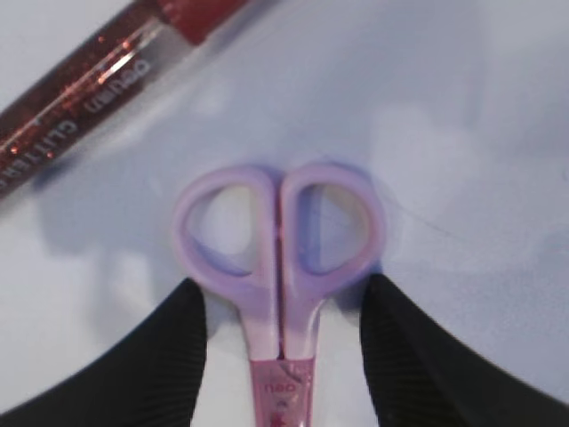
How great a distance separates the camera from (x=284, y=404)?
12.8 centimetres

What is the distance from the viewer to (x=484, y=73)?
0.324 feet

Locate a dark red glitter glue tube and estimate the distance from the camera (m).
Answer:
(99, 84), 0.089 m

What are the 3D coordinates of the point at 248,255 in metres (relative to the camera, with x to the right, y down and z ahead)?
(-0.010, 0.016, 0.115)

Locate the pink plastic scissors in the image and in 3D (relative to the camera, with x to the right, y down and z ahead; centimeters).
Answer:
[280,258], at (-0.2, 1.6, 11.3)

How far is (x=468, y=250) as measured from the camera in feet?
0.38

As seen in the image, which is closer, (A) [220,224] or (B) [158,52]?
(B) [158,52]

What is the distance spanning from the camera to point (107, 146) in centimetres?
10.7

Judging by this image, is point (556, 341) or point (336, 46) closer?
point (336, 46)

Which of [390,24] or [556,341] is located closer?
[390,24]

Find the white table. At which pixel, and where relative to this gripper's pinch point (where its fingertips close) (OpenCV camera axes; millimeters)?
(462, 107), offset (42, -46, -20)

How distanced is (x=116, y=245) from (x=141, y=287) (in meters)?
0.01

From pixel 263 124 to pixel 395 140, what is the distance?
3.2 centimetres

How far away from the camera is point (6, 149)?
0.09m

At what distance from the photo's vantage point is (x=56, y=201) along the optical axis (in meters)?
0.11

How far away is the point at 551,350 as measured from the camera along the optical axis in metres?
0.12

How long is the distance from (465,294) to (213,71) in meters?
0.09

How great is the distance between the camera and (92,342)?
12.7 centimetres

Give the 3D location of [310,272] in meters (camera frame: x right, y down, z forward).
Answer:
(0.006, 0.020, 0.115)

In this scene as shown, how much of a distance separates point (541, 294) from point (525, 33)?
0.223 ft
